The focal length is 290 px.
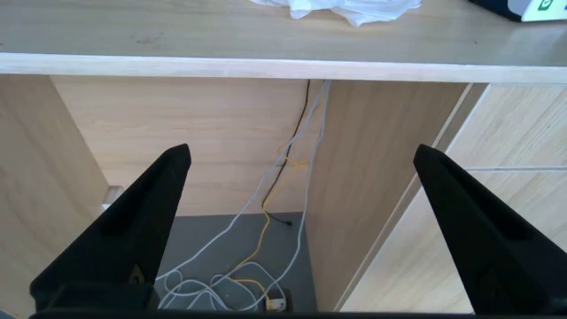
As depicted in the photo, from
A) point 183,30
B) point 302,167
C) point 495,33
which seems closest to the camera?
point 183,30

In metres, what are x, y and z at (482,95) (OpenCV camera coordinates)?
(0.194, -0.070, 0.287)

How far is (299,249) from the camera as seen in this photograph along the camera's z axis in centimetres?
115.8

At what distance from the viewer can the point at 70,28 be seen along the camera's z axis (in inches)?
10.35

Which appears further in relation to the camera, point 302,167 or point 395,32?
point 302,167

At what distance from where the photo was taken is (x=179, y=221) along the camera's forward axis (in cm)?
122.0

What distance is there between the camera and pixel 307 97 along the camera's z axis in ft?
2.76

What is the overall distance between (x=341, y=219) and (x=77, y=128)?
800mm

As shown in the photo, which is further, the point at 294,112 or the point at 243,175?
the point at 243,175

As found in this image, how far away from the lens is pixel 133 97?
81.0 cm

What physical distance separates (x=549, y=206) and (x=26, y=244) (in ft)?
3.46

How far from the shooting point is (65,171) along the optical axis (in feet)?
2.67

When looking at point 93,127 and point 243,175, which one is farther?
point 243,175

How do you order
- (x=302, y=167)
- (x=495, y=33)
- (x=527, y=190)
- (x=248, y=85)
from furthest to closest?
(x=302, y=167), (x=248, y=85), (x=527, y=190), (x=495, y=33)

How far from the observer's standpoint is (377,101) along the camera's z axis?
21.10 inches

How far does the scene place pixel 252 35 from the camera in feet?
0.90

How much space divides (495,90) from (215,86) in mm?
668

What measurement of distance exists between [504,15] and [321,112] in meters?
0.52

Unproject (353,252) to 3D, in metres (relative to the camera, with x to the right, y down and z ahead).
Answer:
(0.157, 0.192, 0.660)

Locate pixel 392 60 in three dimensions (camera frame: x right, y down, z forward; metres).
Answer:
(0.092, -0.090, 0.249)

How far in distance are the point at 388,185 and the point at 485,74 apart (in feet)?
0.84

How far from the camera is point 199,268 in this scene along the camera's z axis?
43.31 inches

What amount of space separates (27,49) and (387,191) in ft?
1.56
